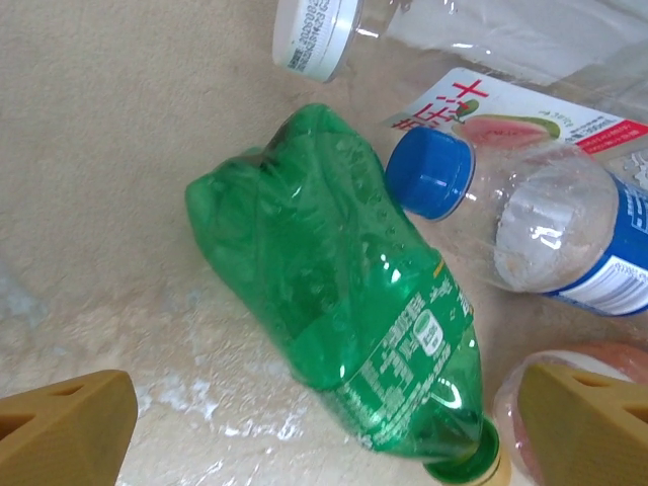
[request] Suppose the blue cap at (430, 167) and the green bottle at (298, 223) swapped spots. In the image, which side of the blue cap at (430, 167) would the green bottle at (298, 223) then be on: left or right?
Options: right | left
[reply] right
[request] If the image were rotated 90 degrees clockwise, would the green bottle at (298, 223) be above or below the blue cap at (430, 167)?
Options: above | below
[reply] above
